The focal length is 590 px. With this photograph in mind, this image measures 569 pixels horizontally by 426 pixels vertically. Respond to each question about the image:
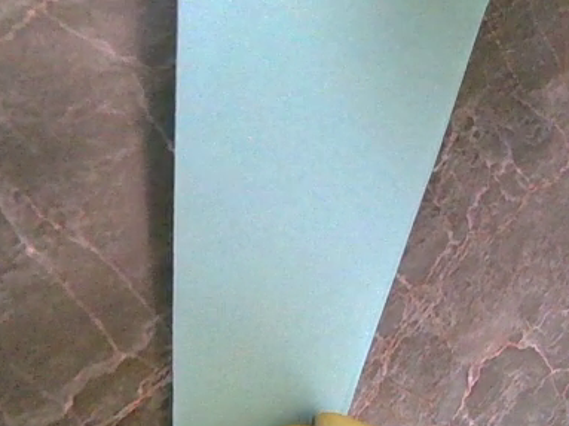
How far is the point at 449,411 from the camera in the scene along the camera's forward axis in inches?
4.25

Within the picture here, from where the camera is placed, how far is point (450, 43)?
3.97 inches

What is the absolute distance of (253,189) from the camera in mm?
86

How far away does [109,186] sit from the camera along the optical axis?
0.250 ft

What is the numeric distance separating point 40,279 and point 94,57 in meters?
0.03

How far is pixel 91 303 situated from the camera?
0.250 ft

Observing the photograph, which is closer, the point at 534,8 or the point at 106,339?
the point at 106,339

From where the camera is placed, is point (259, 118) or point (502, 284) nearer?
point (259, 118)

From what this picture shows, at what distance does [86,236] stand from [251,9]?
0.127 ft

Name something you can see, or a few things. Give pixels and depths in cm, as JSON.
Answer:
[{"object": "turquoise paper", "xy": [296, 172], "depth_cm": 8.9}, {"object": "grey marbled table", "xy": [14, 248], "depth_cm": 7.1}]

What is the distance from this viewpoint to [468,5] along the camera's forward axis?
0.335ft

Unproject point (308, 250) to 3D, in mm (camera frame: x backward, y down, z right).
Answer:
(-91, 6, 4)

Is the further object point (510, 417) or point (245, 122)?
point (510, 417)

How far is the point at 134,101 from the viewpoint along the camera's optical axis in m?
0.08

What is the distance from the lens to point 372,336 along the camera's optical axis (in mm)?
98

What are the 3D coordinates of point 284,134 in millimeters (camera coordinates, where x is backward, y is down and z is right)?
(-87, -12, 0)

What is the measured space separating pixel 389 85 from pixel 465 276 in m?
0.04
